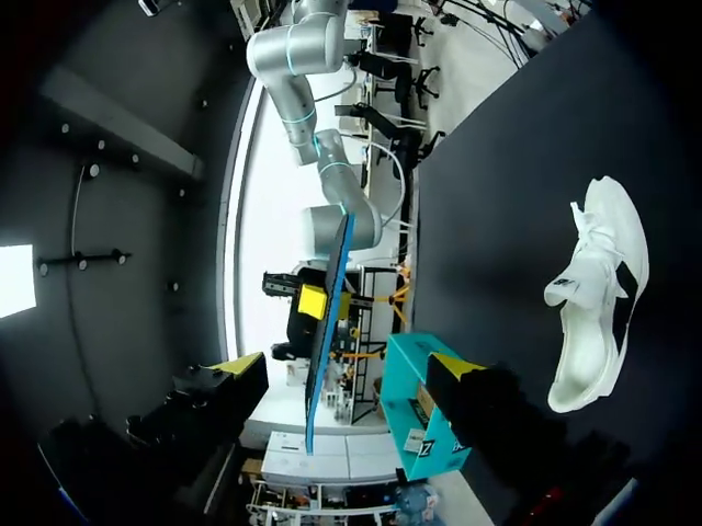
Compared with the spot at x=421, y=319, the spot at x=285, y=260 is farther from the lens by 2.4 meters.
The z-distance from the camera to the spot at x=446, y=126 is 2.0 meters.
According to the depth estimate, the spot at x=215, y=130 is 2.6 meters from the camera.
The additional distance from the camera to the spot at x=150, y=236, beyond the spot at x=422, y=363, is 1.4 meters.
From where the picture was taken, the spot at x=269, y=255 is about 3.2 meters away.
